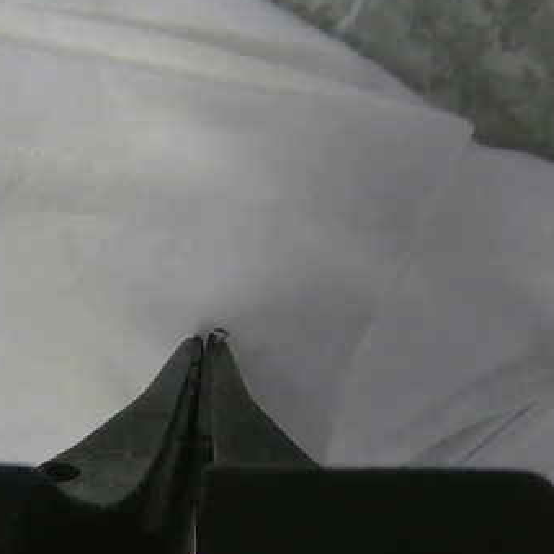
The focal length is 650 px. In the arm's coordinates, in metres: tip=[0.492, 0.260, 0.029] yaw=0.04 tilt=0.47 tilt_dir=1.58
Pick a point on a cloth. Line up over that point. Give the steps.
Cloth: pixel (12, 151)
Where the gripper would land: (204, 348)
Offset right in the picture ≈ -0.038 m
Offset up in the picture ≈ 0.048 m
Picture right, in the arm's axes = (cos(yaw), sin(yaw)) = (cos(0.04), sin(0.04)) = (0.999, 0.040)
Picture up, in the arm's axes = (-sin(yaw), cos(yaw)) = (-0.040, 0.999)
Move = offset right × picture right + offset up × picture up = -0.038 × (0.999, 0.040) + 0.048 × (-0.040, 0.999) = (-0.040, 0.046) m
New position = tip + move = (0.492, 0.260) + (-0.040, 0.046) = (0.452, 0.306) m
Distance to move = √((-0.040)² + 0.046²) = 0.061 m
Lined up before the move (within 0.02 m)? 0.061 ≥ 0.02, so no
